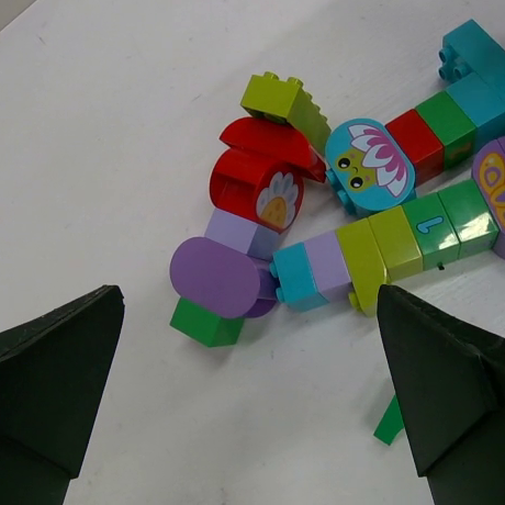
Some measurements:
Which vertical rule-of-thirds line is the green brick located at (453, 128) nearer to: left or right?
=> right
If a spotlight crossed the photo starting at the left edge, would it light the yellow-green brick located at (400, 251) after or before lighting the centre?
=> after
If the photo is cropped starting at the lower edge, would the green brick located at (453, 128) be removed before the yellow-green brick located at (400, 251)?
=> no
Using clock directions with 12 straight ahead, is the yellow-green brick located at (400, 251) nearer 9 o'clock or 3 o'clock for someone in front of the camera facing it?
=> 9 o'clock
